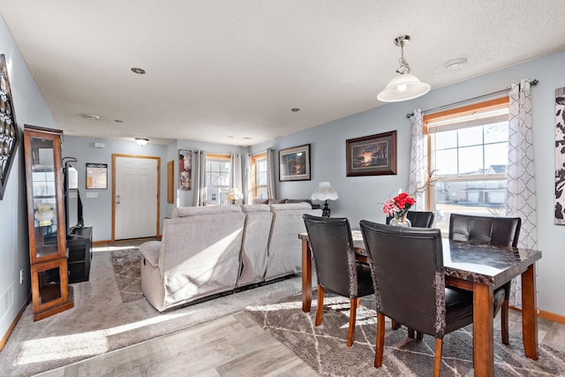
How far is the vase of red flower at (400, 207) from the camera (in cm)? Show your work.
Endpoints: (401, 191), (401, 226)
Actual size ≈ 27.9 cm
Size in pixels = 226 - 191 = 35 px
Focal length ≈ 270 px
Distance = focal length * actual size / size in pixels = 270 * 27.9 / 35 = 215.2 cm
